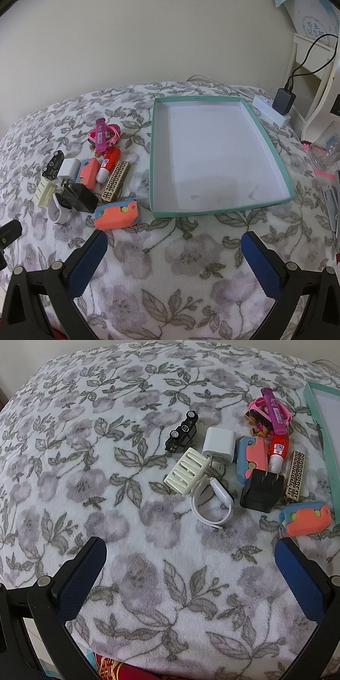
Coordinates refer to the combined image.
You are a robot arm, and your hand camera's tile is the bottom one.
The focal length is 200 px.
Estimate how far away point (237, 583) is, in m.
0.202
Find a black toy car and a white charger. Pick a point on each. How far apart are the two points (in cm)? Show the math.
Black toy car: pixel (182, 433), depth ~ 26.9 cm
White charger: pixel (218, 445), depth ~ 25.8 cm
Offset in the image plane ~ 5.2 cm
Depth offset = 26.9 - 25.8 = 1.1 cm
Distance = sqrt(offset in the image plane**2 + depth offset**2) = sqrt(5.2**2 + 1.1**2) = 5.3 cm
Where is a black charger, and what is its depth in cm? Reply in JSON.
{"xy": [261, 492], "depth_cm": 20.4}
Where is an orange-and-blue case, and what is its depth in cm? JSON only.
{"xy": [307, 518], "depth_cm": 21.1}
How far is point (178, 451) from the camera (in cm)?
27.9
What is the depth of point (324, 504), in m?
0.218
